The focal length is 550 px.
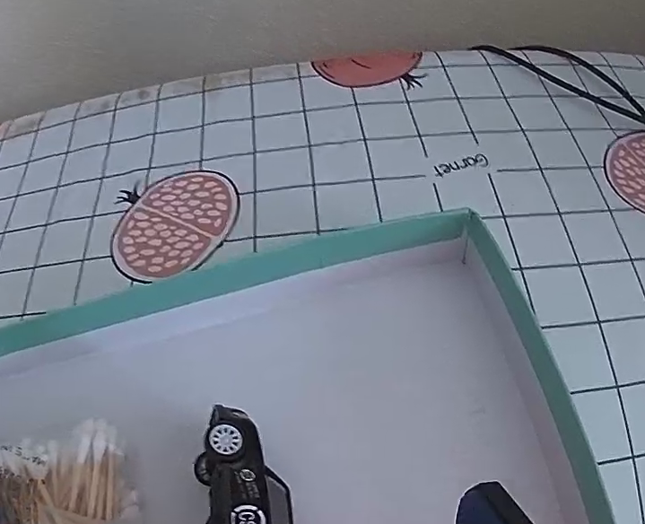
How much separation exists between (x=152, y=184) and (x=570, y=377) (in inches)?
8.62

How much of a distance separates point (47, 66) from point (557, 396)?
38.5 cm

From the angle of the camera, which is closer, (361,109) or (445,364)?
(445,364)

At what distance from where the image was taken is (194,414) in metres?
0.20

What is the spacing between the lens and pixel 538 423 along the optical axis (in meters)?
0.18

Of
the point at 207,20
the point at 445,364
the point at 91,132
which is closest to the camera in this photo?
the point at 445,364

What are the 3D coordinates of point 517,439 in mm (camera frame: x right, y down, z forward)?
(73, 61, 184)

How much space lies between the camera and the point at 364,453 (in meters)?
0.19

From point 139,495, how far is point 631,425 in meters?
0.19

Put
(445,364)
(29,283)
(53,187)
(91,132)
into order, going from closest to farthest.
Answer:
1. (445,364)
2. (29,283)
3. (53,187)
4. (91,132)

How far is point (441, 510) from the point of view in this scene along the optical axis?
17.2cm

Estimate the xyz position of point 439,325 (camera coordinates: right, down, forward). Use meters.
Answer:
(0.046, 0.024, 0.212)

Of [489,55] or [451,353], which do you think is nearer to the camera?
[451,353]

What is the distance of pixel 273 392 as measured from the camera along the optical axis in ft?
0.66

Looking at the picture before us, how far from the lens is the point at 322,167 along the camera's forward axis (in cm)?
27.2

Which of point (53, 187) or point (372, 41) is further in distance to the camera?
point (372, 41)

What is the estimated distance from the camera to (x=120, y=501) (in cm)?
16.7

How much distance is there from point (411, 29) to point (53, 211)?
264mm

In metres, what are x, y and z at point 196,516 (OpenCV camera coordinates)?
(-0.042, 0.089, 0.175)

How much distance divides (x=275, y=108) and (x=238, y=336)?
0.476 feet

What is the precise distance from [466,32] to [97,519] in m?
0.37

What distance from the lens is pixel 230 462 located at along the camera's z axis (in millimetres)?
158

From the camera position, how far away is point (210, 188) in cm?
27.1
